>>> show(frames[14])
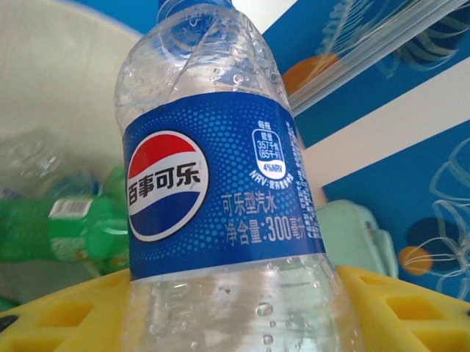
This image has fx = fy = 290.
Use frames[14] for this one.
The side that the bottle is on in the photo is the left.
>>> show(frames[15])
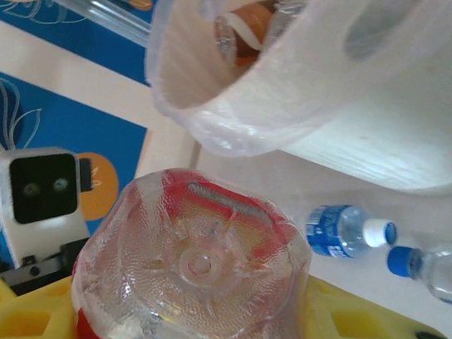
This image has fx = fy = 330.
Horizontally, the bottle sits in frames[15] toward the right.
